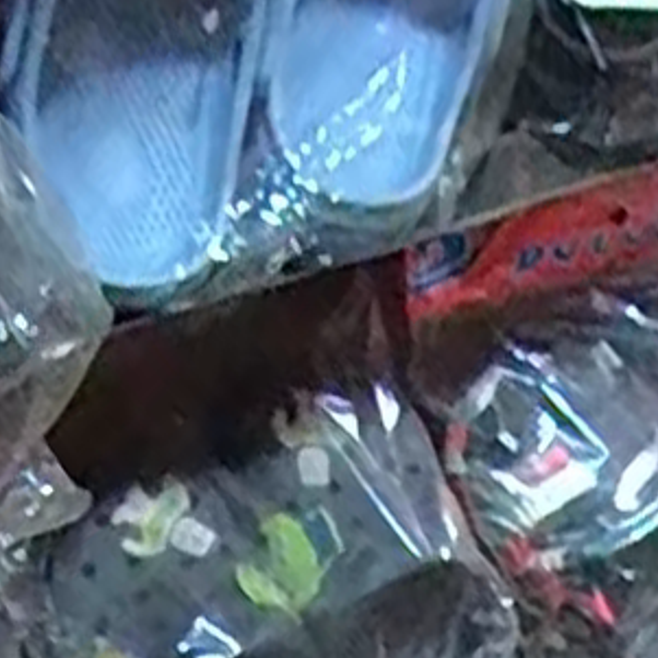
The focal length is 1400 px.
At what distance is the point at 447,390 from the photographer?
1.875 ft

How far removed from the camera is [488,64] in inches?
17.10

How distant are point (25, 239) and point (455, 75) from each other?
0.145 m

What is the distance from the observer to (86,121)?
405 mm

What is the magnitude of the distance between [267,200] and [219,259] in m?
0.021

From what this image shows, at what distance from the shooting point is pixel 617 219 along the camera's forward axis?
0.602 meters

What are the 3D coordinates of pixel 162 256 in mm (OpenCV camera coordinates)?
(-48, -21, 408)

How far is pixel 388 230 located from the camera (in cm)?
42.6

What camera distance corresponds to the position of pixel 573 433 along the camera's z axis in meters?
0.545

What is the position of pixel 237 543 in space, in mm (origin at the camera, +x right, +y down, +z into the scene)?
(-34, 78, 507)

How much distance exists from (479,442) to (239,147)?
200 mm

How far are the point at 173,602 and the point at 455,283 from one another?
0.177m

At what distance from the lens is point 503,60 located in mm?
437

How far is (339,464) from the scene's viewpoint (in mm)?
518

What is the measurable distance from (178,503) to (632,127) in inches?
8.02

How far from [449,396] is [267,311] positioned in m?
0.092

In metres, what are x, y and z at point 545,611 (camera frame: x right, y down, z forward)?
(0.086, 0.112, 0.550)

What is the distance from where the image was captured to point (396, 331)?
559 millimetres
